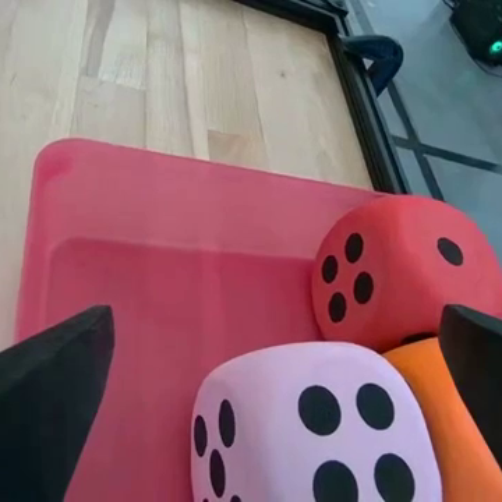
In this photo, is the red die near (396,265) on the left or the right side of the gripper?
right
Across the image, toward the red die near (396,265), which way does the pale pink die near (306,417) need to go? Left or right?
right
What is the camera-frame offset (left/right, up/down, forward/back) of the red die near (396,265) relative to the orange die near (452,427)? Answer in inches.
left 0.4 inches / up 2.7 inches / forward 1.5 inches
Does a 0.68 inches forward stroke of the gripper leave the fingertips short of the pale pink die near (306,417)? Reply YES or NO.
YES
